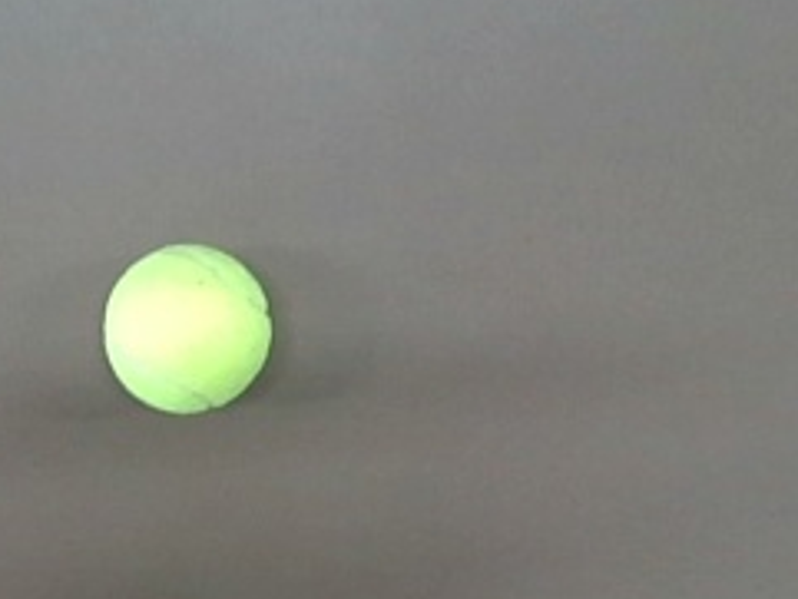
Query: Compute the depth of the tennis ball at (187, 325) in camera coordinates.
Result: 48.4 cm
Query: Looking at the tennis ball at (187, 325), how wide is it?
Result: 6.4 cm
